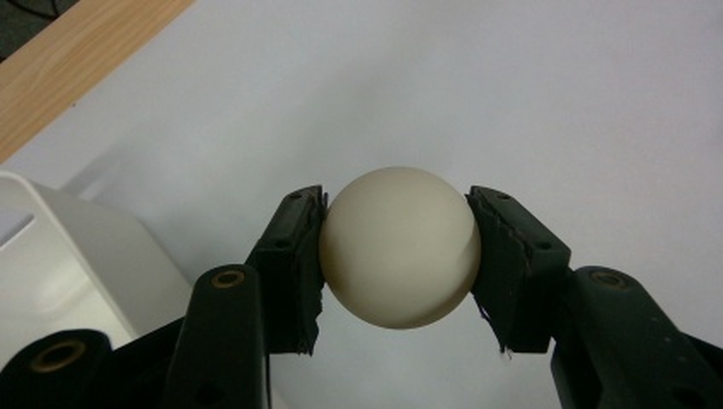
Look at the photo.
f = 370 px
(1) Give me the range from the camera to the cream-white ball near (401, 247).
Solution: 86 millimetres
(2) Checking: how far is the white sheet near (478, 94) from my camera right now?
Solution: 268 millimetres
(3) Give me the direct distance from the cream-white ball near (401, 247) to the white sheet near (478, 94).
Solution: 217 millimetres
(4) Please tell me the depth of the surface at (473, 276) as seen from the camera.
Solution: 91 millimetres
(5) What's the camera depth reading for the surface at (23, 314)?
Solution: 236 millimetres
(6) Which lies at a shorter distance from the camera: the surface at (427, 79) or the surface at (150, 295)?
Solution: the surface at (150, 295)
